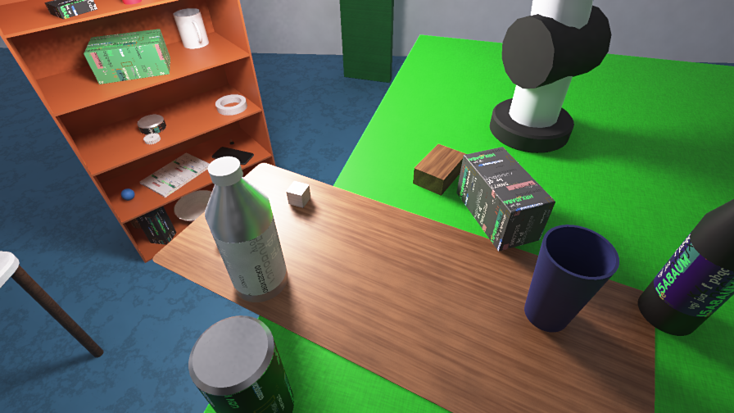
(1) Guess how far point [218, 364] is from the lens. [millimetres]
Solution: 306
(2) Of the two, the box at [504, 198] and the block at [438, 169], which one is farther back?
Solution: block
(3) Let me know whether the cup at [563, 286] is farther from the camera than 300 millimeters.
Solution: yep
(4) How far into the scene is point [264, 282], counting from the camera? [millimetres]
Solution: 464
